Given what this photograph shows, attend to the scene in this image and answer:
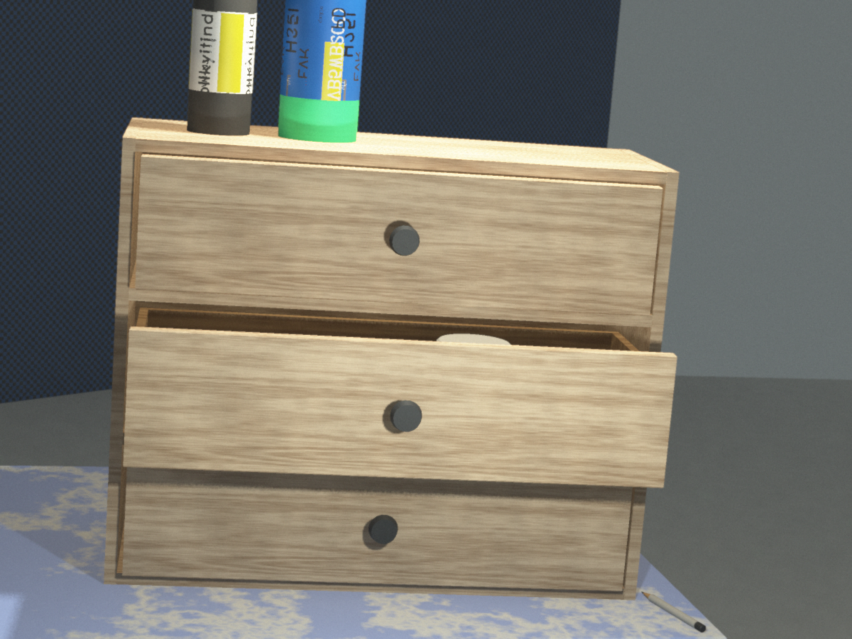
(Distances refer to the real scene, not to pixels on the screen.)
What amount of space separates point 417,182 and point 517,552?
1.208 feet

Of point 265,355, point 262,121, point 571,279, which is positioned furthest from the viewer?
point 262,121

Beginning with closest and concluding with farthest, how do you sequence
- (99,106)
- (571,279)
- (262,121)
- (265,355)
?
(265,355), (571,279), (99,106), (262,121)

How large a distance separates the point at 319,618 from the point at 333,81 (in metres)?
0.500

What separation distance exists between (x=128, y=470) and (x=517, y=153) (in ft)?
1.573

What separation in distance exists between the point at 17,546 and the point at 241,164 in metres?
0.462

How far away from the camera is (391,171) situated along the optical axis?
1.602 m

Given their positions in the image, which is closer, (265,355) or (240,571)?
(265,355)

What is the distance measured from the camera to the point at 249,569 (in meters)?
1.660

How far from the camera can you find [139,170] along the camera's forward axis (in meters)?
1.724

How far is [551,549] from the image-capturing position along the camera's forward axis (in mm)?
1692

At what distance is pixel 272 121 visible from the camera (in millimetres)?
6047

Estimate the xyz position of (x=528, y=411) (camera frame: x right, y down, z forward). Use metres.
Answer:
(0.090, 0.081, 1.552)

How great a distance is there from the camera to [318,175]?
5.230ft

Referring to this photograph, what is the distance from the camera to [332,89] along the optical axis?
1.667m

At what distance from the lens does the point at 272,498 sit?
1.649 metres

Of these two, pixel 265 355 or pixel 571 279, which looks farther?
pixel 571 279

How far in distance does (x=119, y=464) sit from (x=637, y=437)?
1.566 ft

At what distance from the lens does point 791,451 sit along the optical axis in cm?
565.7

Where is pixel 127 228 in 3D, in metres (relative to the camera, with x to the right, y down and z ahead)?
(-0.269, -0.082, 1.595)

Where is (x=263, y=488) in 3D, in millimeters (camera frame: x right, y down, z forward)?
(-152, 158, 1646)

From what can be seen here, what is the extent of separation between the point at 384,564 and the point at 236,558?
13.9 centimetres
